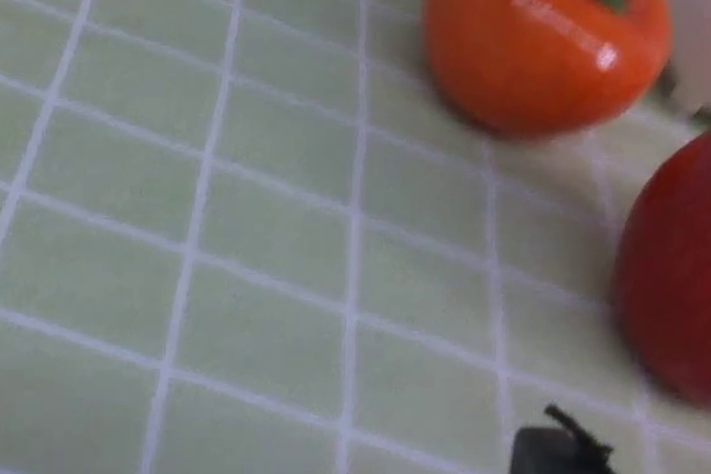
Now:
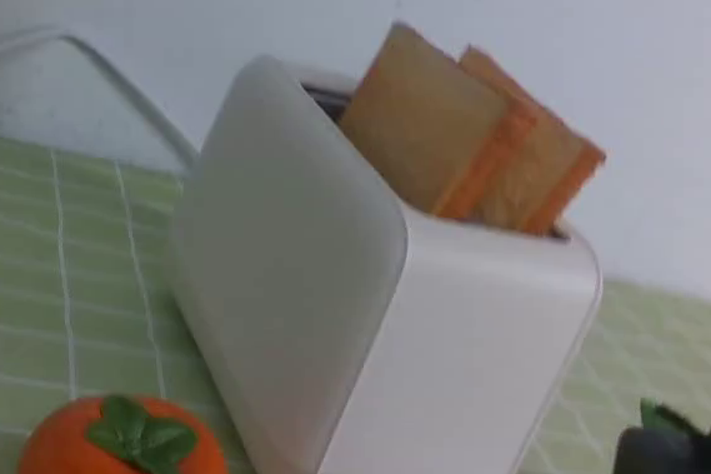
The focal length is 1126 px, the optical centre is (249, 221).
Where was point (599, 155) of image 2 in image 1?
out of view
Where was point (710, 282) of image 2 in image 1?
out of view
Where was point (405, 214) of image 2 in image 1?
out of view
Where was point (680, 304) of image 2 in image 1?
out of view
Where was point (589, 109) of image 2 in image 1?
out of view
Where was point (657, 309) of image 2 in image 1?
out of view
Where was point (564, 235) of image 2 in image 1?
out of view
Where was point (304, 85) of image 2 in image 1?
out of view
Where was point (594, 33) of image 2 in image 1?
out of view
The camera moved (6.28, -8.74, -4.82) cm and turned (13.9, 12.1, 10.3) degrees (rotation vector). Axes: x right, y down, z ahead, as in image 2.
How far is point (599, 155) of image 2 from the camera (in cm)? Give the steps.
Same point in image 1: out of view, so can't triangulate
Estimated depth ≈ 50.4 cm
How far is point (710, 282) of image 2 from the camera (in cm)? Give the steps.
Same point in image 1: out of view, so can't triangulate
Estimated depth ≈ 102.6 cm
